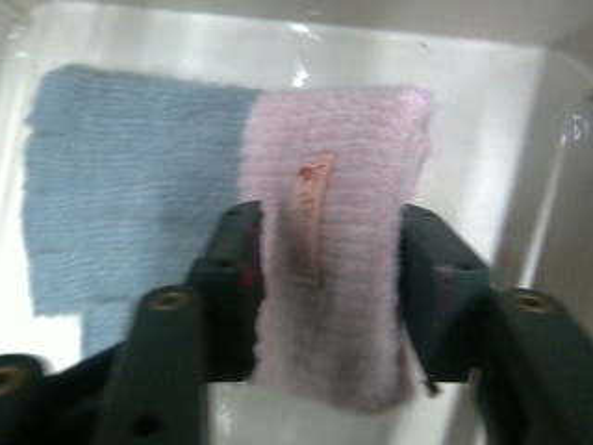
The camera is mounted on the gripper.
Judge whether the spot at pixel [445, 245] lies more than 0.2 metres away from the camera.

No

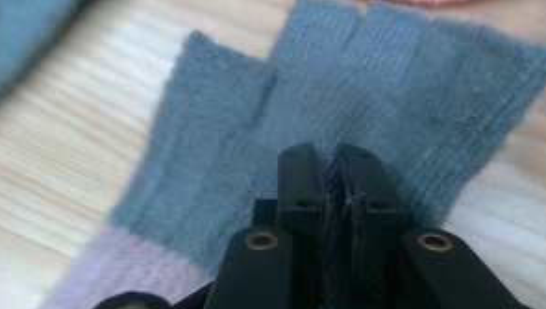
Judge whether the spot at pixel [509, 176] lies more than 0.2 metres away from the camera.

No

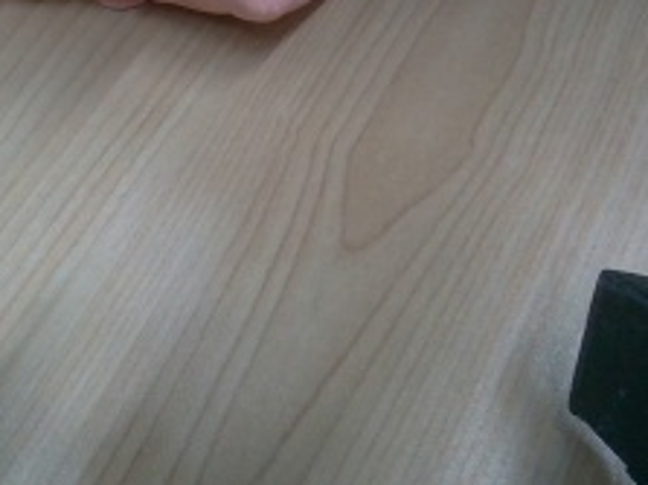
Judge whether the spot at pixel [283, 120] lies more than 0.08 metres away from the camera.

Yes

